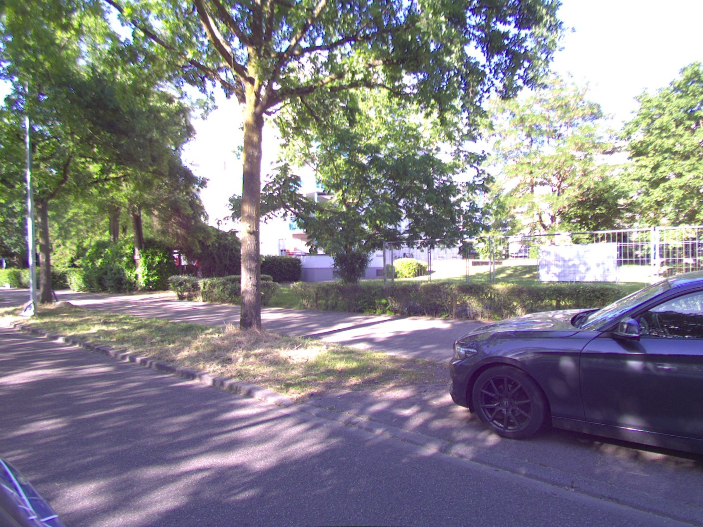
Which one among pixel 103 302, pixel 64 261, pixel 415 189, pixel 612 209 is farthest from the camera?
pixel 64 261

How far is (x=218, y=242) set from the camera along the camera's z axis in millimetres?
25888

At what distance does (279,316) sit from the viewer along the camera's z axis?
12.7 m

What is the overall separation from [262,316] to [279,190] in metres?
7.71

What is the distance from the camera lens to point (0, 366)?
24.0 feet

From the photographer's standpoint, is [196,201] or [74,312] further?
[196,201]

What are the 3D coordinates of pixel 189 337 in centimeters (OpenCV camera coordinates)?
(-339, 150, 927)

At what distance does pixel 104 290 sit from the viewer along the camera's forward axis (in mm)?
25780

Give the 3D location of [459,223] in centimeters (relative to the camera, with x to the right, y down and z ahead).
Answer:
(497, -178, 2005)

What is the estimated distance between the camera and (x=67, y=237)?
1519 inches

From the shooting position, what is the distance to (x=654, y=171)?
2125 cm

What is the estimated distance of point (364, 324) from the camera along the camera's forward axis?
10505 millimetres

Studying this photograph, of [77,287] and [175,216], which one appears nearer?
[175,216]

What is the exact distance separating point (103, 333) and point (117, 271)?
52.2 ft

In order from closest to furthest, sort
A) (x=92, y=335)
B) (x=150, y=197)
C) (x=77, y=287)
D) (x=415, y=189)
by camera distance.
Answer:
(x=92, y=335) → (x=415, y=189) → (x=150, y=197) → (x=77, y=287)

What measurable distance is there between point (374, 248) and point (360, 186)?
4015 mm

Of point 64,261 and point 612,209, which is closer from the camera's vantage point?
point 612,209

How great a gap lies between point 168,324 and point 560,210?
77.6 feet

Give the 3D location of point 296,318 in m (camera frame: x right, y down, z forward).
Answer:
(-1.50, 1.48, 12.15)

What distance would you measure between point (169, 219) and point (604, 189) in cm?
2496

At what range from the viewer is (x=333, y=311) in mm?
13377

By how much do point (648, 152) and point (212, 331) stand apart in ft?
83.4

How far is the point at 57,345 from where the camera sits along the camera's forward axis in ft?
31.6
